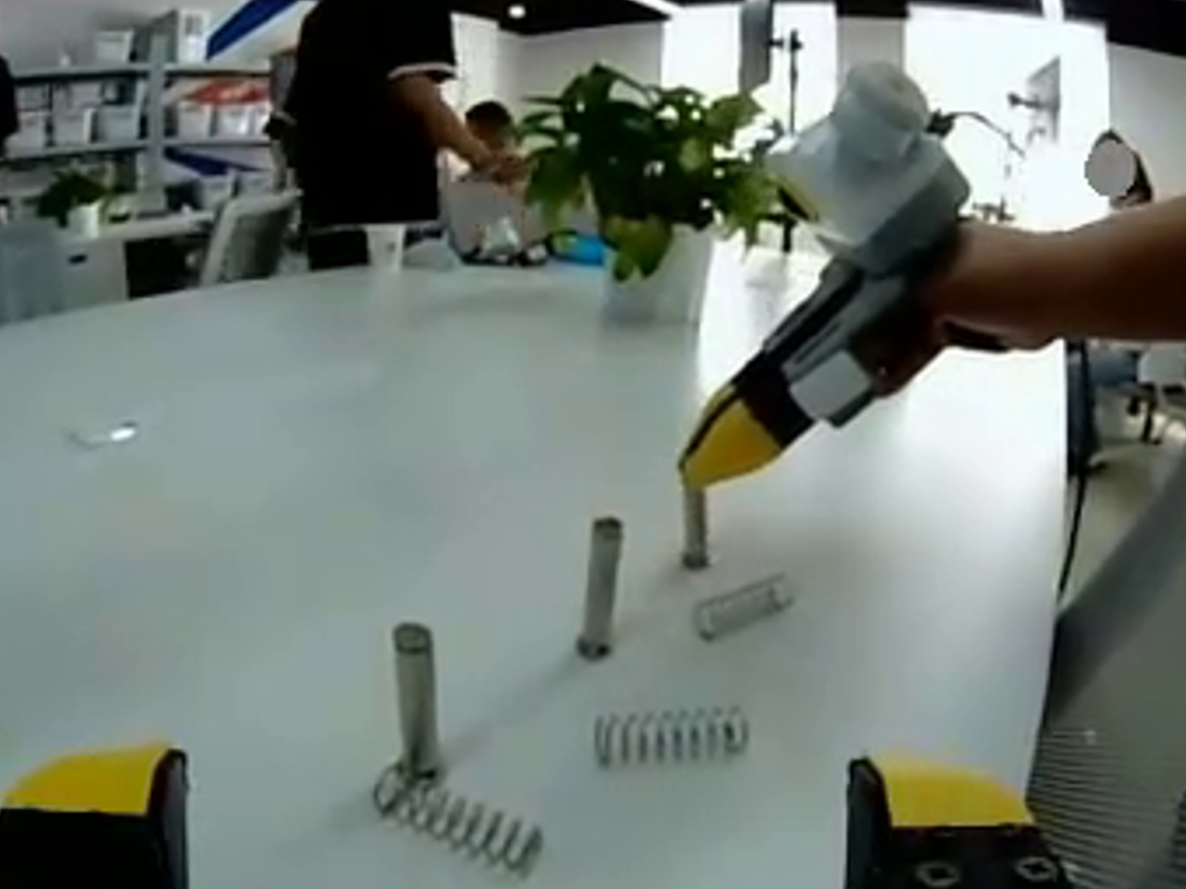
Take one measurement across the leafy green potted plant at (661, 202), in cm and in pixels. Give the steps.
True span ~ 29.6 cm
Edges: (532, 174), (758, 223)
Apparent span = sqrt((758 - 532)**2 + (223 - 174)**2) = 231 px
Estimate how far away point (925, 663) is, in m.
0.280
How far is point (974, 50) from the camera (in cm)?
416.8
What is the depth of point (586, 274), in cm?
137.1
